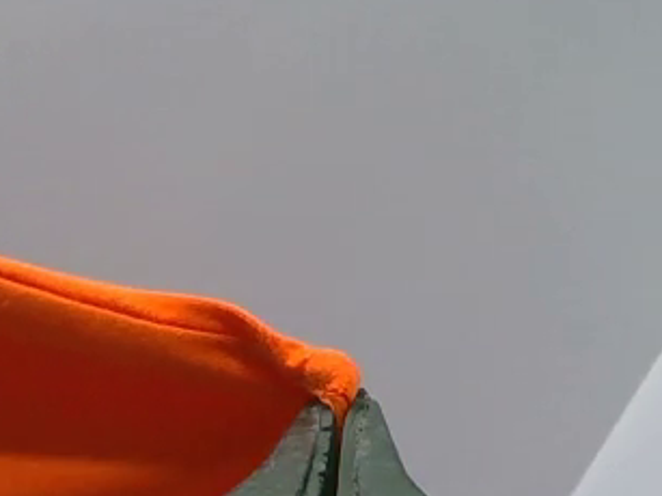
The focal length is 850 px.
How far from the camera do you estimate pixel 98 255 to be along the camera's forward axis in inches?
34.58

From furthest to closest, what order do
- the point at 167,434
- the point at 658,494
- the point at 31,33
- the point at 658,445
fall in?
1. the point at 31,33
2. the point at 658,445
3. the point at 658,494
4. the point at 167,434

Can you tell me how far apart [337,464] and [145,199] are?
79.0 cm

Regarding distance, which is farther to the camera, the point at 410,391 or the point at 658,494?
the point at 410,391

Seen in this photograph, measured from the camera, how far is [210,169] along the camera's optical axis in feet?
2.872

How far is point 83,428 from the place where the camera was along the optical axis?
16.3 centimetres

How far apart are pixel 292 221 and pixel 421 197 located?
0.134 metres

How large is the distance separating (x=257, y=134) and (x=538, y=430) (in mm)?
421

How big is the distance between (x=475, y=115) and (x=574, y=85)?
0.106 meters

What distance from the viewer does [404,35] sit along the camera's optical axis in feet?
2.852

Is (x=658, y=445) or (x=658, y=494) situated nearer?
(x=658, y=494)

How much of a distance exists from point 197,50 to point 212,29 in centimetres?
2.6

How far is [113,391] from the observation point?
156mm

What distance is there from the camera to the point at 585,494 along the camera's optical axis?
0.866m

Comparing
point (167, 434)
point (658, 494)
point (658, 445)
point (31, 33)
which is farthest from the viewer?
point (31, 33)

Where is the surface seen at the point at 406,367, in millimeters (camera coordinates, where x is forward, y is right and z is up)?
(872, 79, -124)

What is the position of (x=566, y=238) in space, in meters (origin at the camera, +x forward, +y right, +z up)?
(0.868, 0.243, 0.010)

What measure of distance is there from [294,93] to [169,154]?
14.0cm

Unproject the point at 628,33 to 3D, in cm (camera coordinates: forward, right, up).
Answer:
(86.3, 30.3, 21.7)

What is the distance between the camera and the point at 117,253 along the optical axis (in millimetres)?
878

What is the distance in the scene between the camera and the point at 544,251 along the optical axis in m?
0.868

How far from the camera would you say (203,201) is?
2.874 ft
